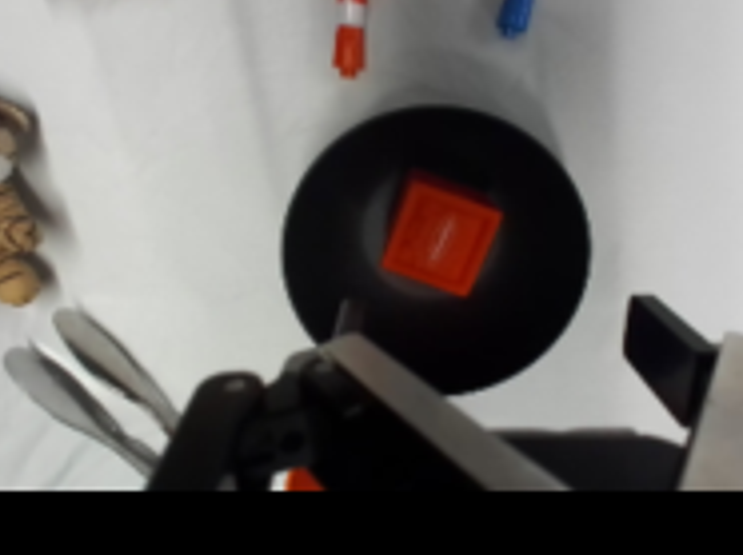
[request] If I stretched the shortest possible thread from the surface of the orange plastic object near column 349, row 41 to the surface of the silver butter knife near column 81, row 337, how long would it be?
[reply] Approx. 0.250 metres
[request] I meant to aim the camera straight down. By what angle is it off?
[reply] Approx. 21 deg
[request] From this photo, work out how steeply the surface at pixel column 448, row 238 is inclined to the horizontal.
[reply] Approx. 1 deg
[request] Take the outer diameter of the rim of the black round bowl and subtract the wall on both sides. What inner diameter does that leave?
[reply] Approx. 0.168 metres
